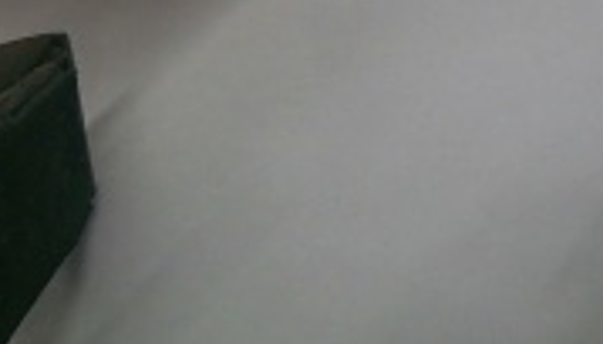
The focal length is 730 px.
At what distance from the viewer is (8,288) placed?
0.078 m

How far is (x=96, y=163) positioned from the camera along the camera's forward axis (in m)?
0.091

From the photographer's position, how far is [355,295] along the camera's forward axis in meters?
0.106

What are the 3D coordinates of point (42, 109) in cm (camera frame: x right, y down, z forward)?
(-2.7, -0.7, 8.1)

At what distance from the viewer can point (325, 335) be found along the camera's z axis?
105mm

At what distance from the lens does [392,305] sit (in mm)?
105

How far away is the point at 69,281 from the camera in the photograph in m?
0.087

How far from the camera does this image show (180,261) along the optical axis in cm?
10.8

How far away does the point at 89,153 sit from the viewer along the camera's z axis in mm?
91

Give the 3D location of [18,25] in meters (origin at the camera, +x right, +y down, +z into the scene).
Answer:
(-0.039, -0.021, 0.104)

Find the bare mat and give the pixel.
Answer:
(426,96)
